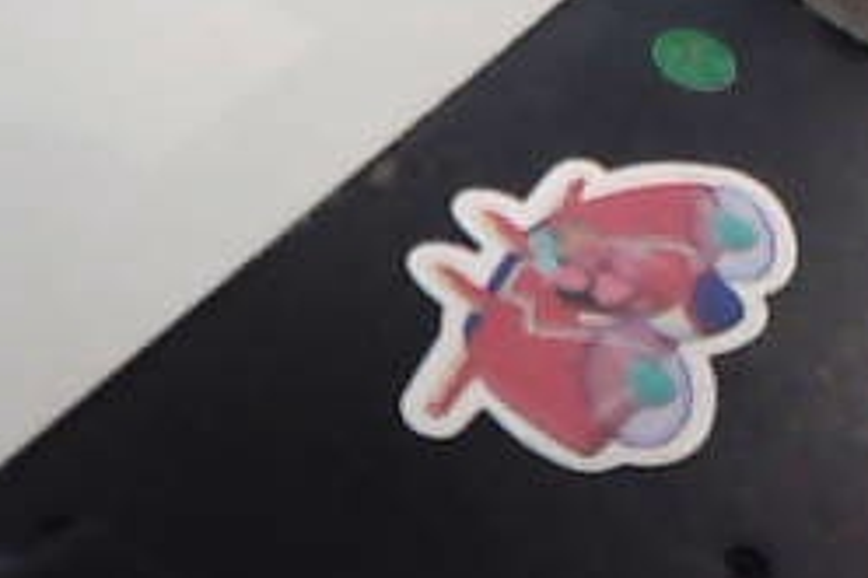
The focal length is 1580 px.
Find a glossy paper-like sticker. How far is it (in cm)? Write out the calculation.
Pixel: (603, 306)
Edges: (443, 308), (765, 324)
Size in the image = sqrt((765 - 443)**2 + (324 - 308)**2) = 322 px
True size ~ 3.4 cm
Depth = focal length * true size / size in the image = 1580 * 3.4 / 322 = 16.7 cm
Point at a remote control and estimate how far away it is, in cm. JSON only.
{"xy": [764, 471], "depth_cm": 15.2}
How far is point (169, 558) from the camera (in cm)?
12.9
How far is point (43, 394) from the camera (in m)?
0.167
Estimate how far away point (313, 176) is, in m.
0.194
